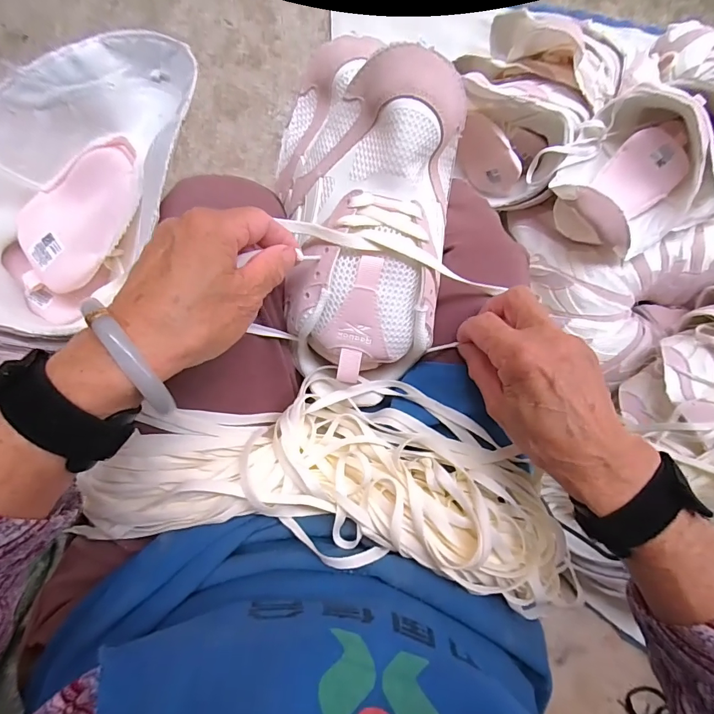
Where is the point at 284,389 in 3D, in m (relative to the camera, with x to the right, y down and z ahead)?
(-0.058, 0.026, 0.340)

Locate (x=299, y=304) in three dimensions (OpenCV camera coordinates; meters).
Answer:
(-0.040, -0.037, 0.295)

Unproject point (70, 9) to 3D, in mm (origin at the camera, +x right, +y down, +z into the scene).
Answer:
(-460, -559, 678)

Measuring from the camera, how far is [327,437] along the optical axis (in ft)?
1.098

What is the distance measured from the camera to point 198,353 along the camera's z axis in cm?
20.4

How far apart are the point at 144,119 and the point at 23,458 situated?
0.860ft

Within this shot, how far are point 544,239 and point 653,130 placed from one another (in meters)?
0.185

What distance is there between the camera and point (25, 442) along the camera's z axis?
0.173m

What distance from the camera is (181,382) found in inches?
10.66

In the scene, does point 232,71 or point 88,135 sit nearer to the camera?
point 88,135

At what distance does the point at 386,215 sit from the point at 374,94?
0.075 metres

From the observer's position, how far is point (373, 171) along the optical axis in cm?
27.9

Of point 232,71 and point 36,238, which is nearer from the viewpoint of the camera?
point 36,238

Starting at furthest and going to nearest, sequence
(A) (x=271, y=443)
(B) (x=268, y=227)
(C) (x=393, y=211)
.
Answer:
(A) (x=271, y=443), (C) (x=393, y=211), (B) (x=268, y=227)

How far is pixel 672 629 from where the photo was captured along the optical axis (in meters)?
0.231

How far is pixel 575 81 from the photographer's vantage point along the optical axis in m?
0.600

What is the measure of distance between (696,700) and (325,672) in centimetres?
20.8

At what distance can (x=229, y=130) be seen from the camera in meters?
0.704

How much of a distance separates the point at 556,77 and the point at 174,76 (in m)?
0.549

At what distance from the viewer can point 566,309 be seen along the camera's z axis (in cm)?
63.6

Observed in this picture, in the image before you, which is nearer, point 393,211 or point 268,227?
point 268,227

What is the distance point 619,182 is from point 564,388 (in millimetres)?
495

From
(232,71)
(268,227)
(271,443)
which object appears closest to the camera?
(268,227)
